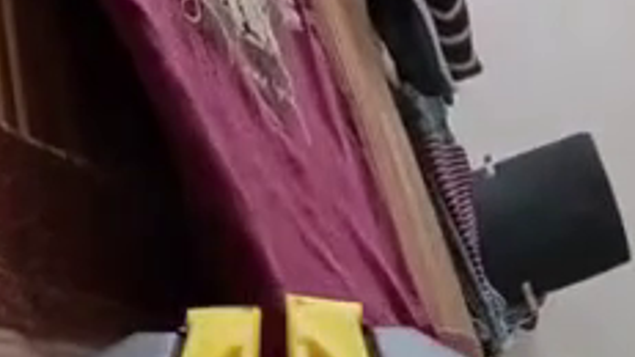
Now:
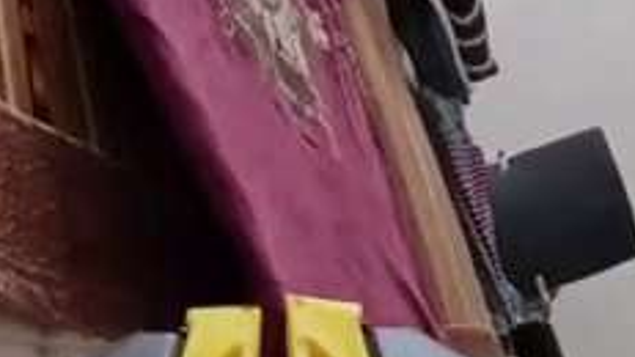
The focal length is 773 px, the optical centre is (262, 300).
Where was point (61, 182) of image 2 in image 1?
out of view
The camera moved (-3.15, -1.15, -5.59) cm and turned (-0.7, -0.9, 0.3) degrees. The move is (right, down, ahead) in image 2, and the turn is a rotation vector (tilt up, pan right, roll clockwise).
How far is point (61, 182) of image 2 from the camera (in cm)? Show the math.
Match in image 1: out of view, so can't triangulate
Depth: about 33.7 cm
